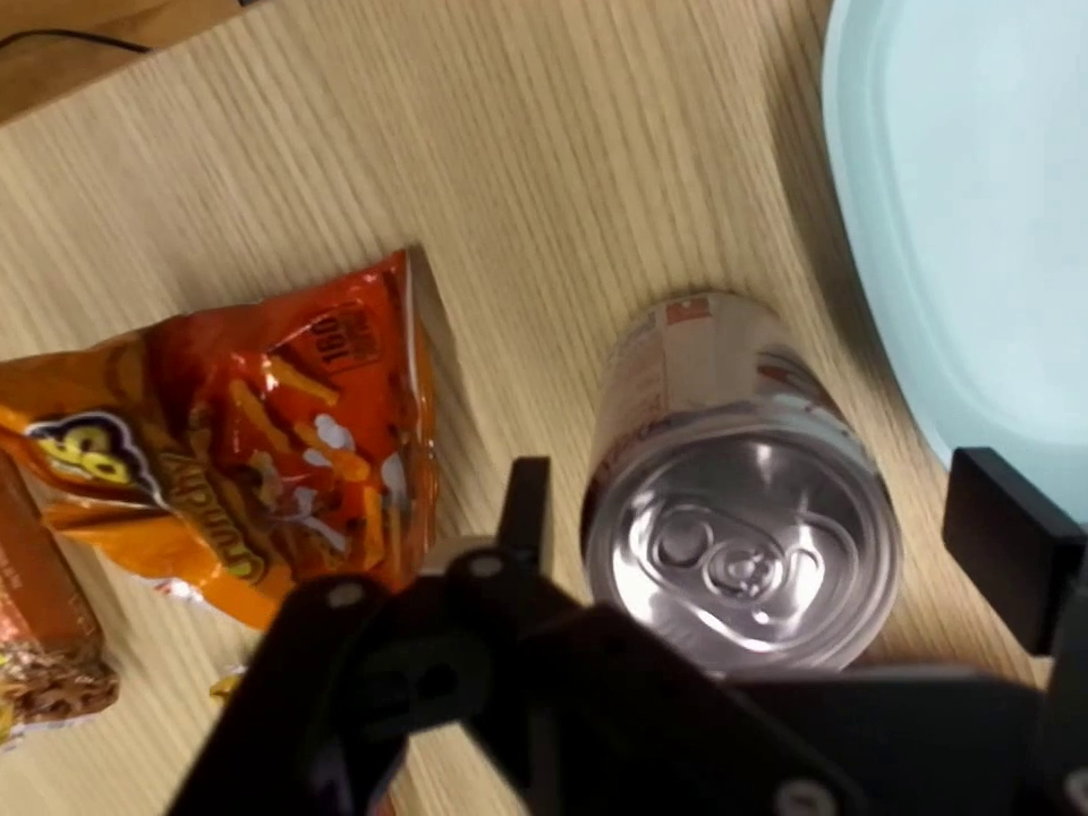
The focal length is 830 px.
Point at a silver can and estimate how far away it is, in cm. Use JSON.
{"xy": [739, 525], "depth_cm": 13.3}
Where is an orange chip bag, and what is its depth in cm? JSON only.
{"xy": [224, 432], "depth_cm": 20.4}
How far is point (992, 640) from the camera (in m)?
0.27
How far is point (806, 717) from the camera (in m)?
0.09
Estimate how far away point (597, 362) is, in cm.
24.6
